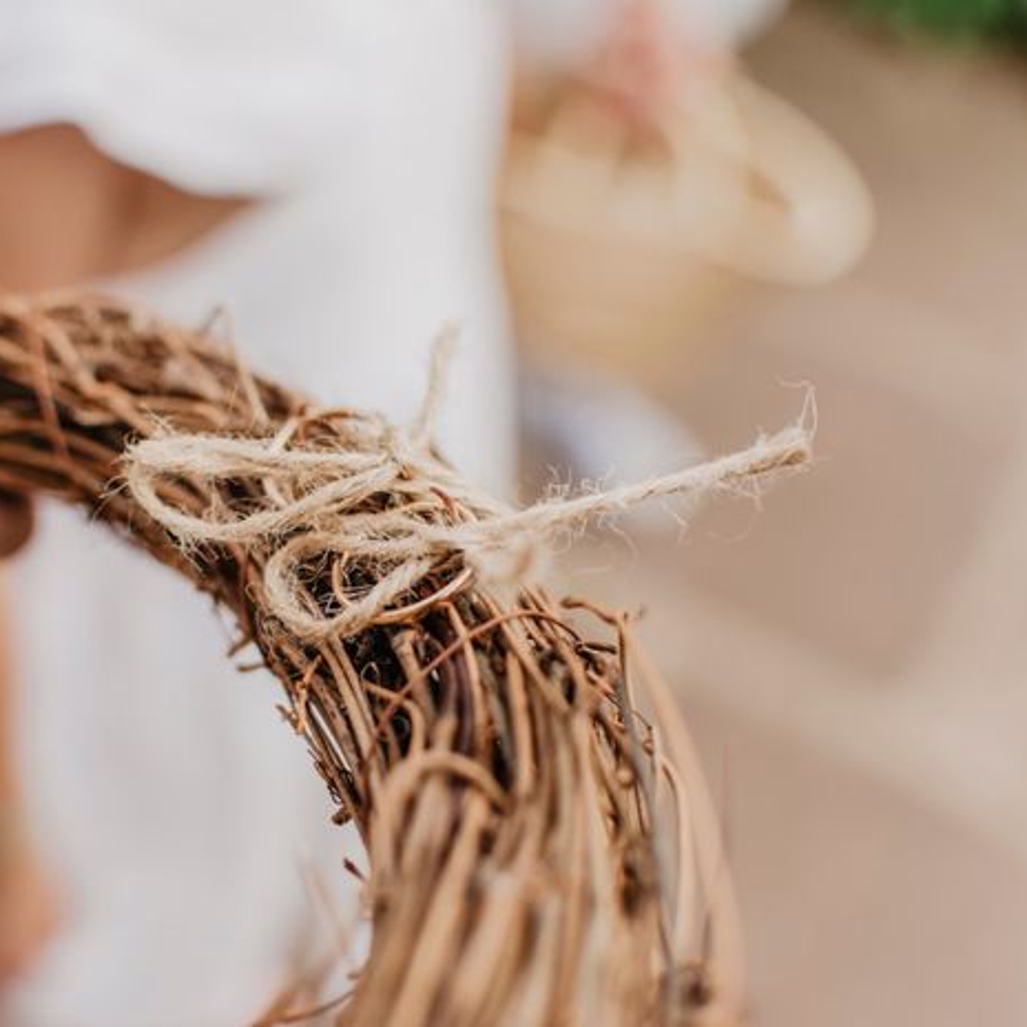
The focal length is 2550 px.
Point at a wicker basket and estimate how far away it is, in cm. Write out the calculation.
Position in the image: (665, 220)
Edge pixels: (505, 260), (855, 175)
Apparent size = √((855 - 505)² + (260 - 175)²) = 360 px
Physical size ≈ 23.0 cm
Depth = focal length · physical size / apparent size = 2550 · 23.0 / 360 = 162.9 cm
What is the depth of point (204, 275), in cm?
108.8
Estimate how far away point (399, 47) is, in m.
1.07
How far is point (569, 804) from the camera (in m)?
0.67
